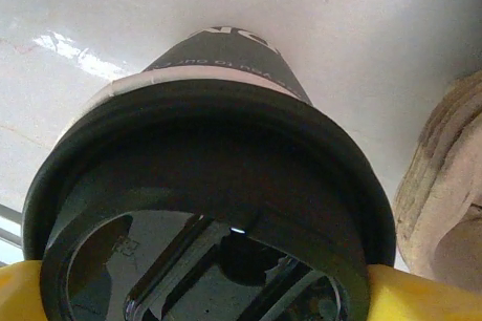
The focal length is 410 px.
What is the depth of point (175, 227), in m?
0.08
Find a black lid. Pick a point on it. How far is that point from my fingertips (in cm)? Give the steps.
Where the fingertips would meet: pixel (205, 283), depth ≈ 9.4 cm
Black lid: pixel (227, 270), depth ≈ 8.4 cm
Ahead = object depth - fingertip depth = 8.4 - 9.4 = -1.0 cm
Right of the fingertips ≈ 0.4 cm
Down from the fingertips ≈ -0.6 cm
Total distance = √(ahead² + right² + down²) = √((-1.0)² + 0.4² + (-0.6)²) = 1.2 cm
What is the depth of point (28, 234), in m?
0.09
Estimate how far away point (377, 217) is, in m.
0.09
